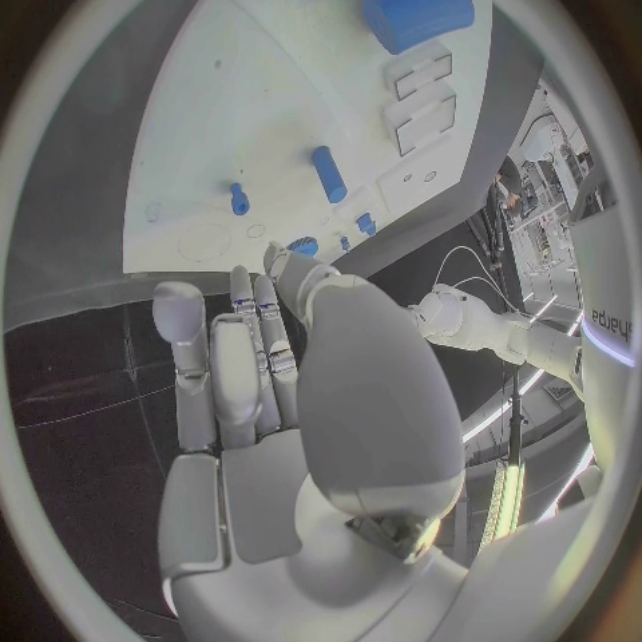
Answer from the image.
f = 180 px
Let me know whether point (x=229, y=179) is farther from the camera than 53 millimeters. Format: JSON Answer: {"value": true}
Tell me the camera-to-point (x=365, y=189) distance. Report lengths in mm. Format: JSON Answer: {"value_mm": 206}
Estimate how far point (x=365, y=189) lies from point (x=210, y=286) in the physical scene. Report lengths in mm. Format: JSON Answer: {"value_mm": 271}
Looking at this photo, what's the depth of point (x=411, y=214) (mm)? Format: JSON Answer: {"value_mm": 335}
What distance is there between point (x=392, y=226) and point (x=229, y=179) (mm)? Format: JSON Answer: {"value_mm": 353}
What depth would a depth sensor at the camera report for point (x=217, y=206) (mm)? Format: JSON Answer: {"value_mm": 144}
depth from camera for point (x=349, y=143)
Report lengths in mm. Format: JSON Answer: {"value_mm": 136}
